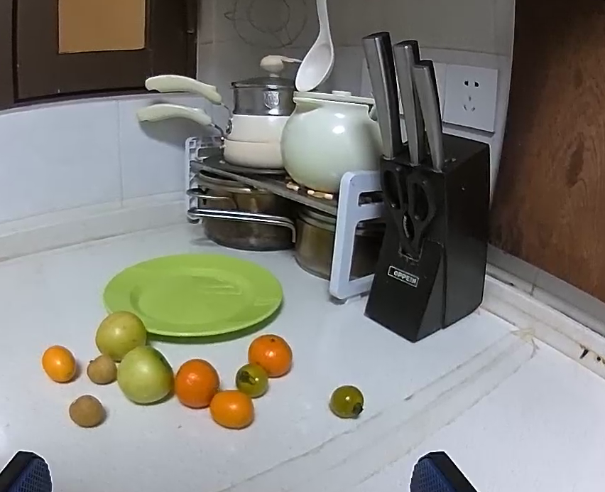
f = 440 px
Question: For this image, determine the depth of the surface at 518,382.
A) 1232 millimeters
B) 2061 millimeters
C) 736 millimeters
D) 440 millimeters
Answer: D) 440 millimeters

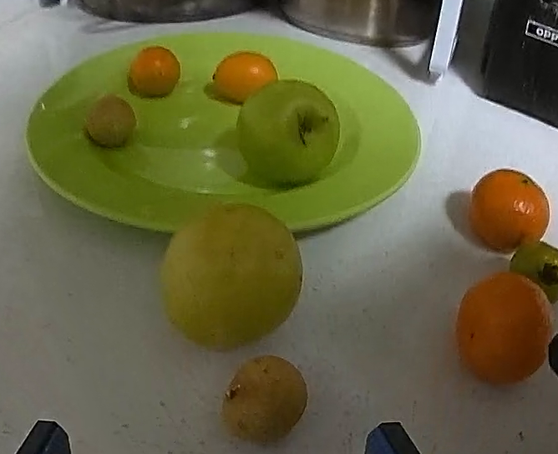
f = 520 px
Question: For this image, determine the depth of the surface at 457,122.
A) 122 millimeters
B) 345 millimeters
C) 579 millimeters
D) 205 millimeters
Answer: B) 345 millimeters

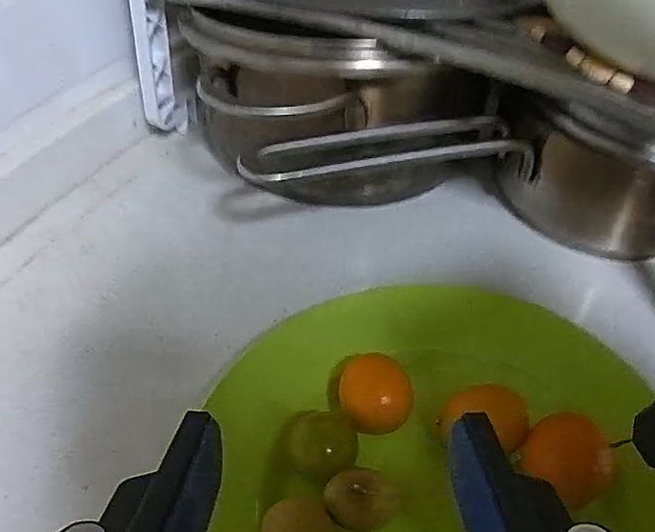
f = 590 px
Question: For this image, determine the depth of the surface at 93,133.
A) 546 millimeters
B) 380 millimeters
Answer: B) 380 millimeters

